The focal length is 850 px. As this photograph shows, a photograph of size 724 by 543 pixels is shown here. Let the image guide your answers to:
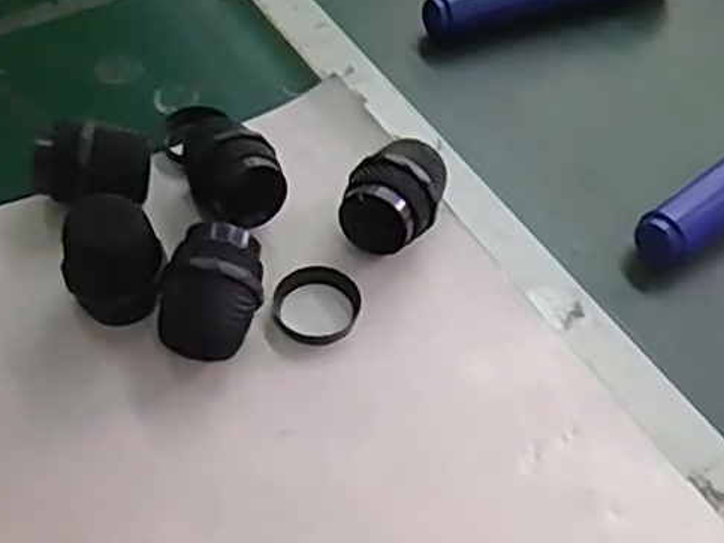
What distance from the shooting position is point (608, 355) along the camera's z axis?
1.428 ft

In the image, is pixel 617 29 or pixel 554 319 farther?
pixel 617 29

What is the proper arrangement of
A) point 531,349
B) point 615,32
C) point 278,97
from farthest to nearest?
1. point 615,32
2. point 278,97
3. point 531,349

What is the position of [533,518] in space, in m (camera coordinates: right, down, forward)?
(0.074, 0.108, 0.373)

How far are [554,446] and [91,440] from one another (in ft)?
0.703

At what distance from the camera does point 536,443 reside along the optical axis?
395 millimetres

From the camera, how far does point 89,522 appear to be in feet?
1.200

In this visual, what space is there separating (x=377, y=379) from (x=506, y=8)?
309 millimetres

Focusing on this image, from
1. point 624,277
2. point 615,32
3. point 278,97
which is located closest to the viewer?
point 624,277

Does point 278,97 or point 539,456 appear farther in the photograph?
point 278,97

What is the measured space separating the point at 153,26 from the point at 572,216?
1.014ft

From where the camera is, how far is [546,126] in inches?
23.83

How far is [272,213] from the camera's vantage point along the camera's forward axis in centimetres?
45.9

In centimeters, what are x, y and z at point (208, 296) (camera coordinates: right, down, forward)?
(-7.1, 1.2, 39.1)

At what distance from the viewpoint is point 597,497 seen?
38.3 cm

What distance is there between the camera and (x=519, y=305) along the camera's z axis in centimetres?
44.8

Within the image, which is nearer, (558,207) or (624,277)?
(624,277)

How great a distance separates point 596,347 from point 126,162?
0.862 ft

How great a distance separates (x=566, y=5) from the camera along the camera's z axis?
612 millimetres

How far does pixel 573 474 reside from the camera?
1.272 feet

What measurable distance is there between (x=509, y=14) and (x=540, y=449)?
13.00 inches

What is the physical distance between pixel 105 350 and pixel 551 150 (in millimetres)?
338

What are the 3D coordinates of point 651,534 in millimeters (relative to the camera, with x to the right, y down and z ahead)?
(125, 114, 372)
